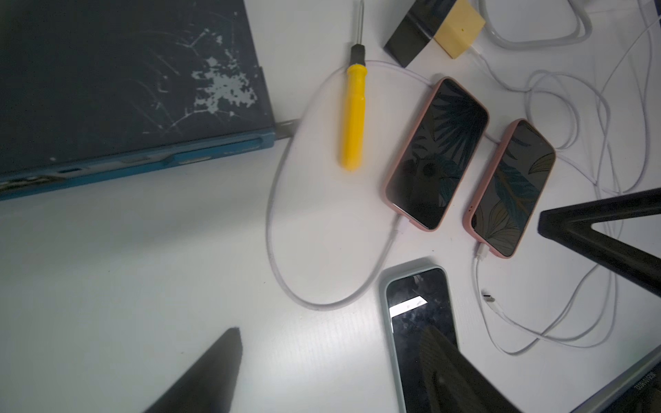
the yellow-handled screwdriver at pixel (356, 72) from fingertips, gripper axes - right by 26 millimetres; up by 94 millimetres; forward by 185 millimetres
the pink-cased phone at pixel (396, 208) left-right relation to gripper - right
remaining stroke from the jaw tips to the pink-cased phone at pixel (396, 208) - 141 millimetres
